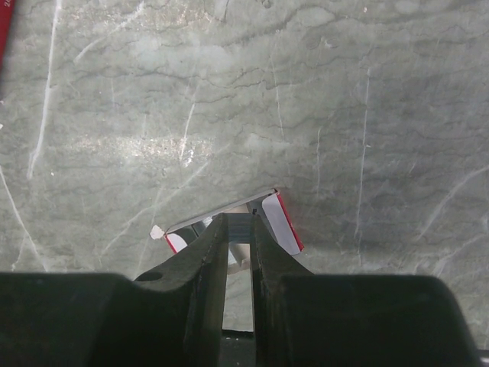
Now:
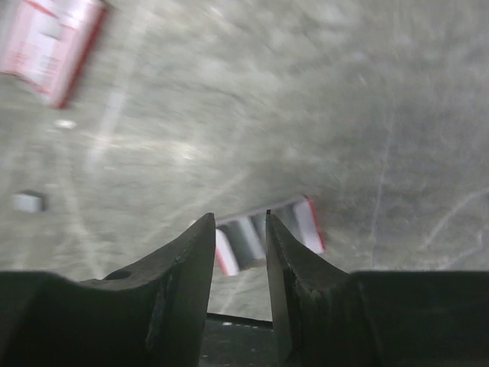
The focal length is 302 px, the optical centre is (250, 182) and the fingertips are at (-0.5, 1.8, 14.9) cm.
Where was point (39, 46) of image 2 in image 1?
out of view
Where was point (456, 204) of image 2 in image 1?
[454, 185]
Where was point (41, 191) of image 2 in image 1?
out of view
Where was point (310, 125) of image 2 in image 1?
[272, 106]
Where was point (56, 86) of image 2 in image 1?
out of view
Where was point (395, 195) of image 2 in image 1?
[380, 180]
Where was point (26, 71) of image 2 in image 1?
out of view
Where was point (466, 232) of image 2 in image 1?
[468, 217]
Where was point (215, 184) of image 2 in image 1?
[172, 183]
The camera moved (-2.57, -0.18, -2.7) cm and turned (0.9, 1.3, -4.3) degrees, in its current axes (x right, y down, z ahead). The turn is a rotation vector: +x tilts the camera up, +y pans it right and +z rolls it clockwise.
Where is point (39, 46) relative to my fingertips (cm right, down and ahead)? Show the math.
Match in image 1: out of view, so can't triangulate
Estimated depth ≈ 16.4 cm
Right of the camera ≈ -11.6 cm
Down from the camera ≈ -7.5 cm
Offset = (right, down, depth) - fingertips = (-11.6, -7.5, 16.4) - (-0.5, 1.8, 14.9) = (-11.1, -9.3, 1.5) cm
If I closed now, would that point be between the fingertips? no
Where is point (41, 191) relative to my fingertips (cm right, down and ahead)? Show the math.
Match in image 1: out of view, so can't triangulate
Estimated depth ≈ 20.7 cm
Right of the camera ≈ -14.5 cm
Down from the camera ≈ 0.7 cm
Offset = (right, down, depth) - fingertips = (-14.5, 0.7, 20.7) - (-0.5, 1.8, 14.9) = (-14.0, -1.1, 5.8) cm
If I closed now, would that point be between the fingertips? no
